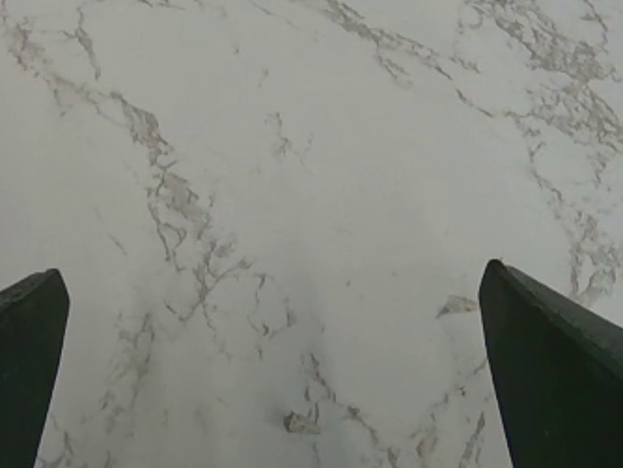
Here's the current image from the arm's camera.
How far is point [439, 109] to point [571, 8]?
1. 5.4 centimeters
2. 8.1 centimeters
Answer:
2. 8.1 centimeters
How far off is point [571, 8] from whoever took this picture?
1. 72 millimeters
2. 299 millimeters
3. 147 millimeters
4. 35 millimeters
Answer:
2. 299 millimeters
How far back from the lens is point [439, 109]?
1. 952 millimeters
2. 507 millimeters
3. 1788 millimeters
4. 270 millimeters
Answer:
4. 270 millimeters
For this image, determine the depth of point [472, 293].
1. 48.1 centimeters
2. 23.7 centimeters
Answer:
2. 23.7 centimeters
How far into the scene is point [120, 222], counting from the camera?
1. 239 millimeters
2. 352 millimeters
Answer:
1. 239 millimeters
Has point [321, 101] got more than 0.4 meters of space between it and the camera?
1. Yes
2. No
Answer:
2. No
